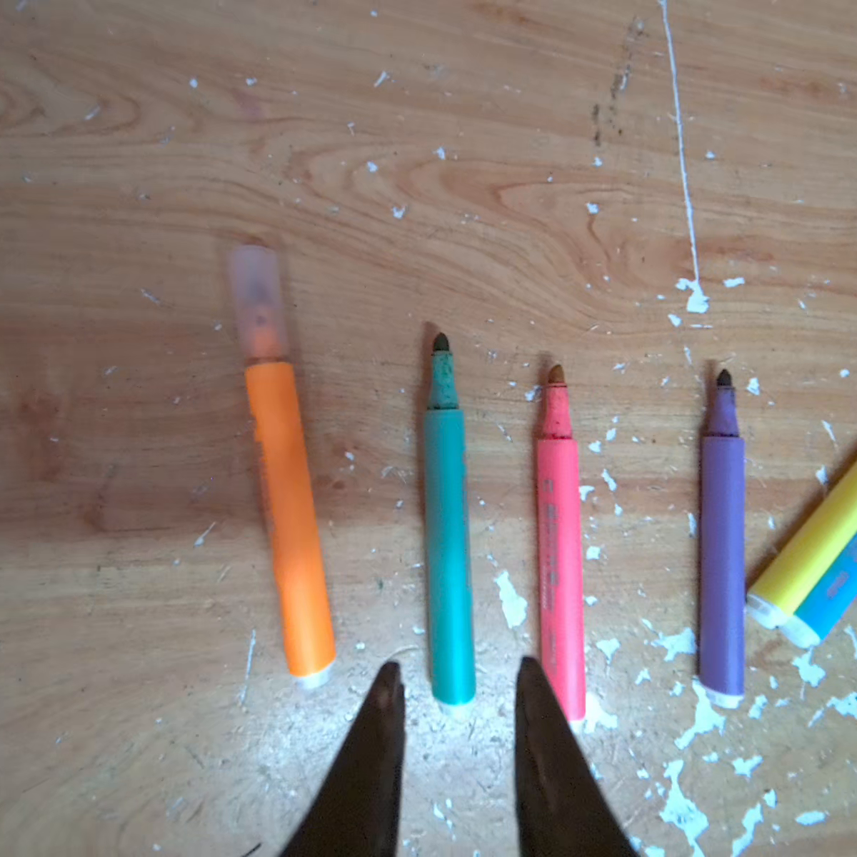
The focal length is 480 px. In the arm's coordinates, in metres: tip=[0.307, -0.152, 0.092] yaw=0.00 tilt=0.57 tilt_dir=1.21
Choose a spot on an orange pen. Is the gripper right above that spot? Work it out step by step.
Orange pen: pixel (291, 520)
Where the gripper would land: (395, 580)
Error right in the image ≈ -0.035 m
Error up in the image ≈ 0.024 m
Image right, in the arm's axes = (cos(yaw), sin(yaw)) = (cos(0.00), sin(0.00)) = (1.000, 0.000)
Image up, in the arm's axes = (-sin(yaw), cos(yaw)) = (0.000, 1.000)
Move = error right × image right + error up × image up = -0.035 × (1.000, 0.000) + 0.024 × (0.000, 1.000) = (-0.035, 0.024) m
Target = tip + move = (0.307, -0.152) + (-0.035, 0.024) = (0.272, -0.128) m
Distance to move = √((-0.035)² + 0.024²) = 0.042 m
Lined up (within 0.02 m)? 0.042 ≥ 0.02, so no
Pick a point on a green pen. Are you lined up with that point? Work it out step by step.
Green pen: pixel (450, 548)
Where the gripper would land: (395, 580)
Error right in the image ≈ 0.017 m
Error up in the image ≈ 0.012 m
Image right, in the arm's axes = (cos(yaw), sin(yaw)) = (cos(0.00), sin(0.00)) = (1.000, 0.000)
Image up, in the arm's axes = (-sin(yaw), cos(yaw)) = (0.000, 1.000)
Move = error right × image right + error up × image up = 0.017 × (1.000, 0.000) + 0.012 × (0.000, 1.000) = (0.017, 0.012) m
Target = tip + move = (0.307, -0.152) + (0.017, 0.012) = (0.324, -0.140) m
Distance to move = √(0.017² + 0.012²) = 0.021 m
Lined up (within 0.02 m)? 0.021 ≥ 0.02, so no
